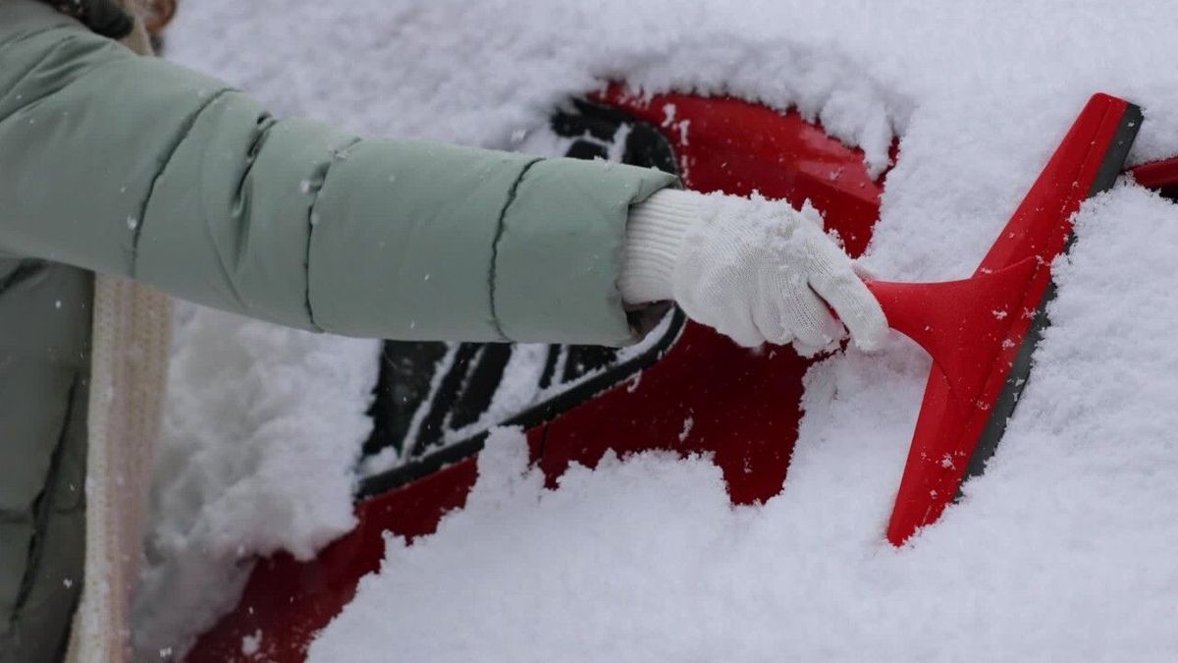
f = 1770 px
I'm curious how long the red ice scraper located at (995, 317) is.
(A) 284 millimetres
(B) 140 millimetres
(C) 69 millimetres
(A) 284 millimetres
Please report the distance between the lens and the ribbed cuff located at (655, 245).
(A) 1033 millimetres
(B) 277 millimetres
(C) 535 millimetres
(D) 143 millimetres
(A) 1033 millimetres
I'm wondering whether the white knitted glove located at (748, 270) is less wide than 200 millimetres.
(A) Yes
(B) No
(A) Yes
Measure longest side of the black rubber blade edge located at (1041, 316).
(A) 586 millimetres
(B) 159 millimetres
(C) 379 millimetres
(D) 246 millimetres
(D) 246 millimetres
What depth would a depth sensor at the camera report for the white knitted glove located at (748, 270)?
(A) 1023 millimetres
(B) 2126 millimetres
(A) 1023 millimetres
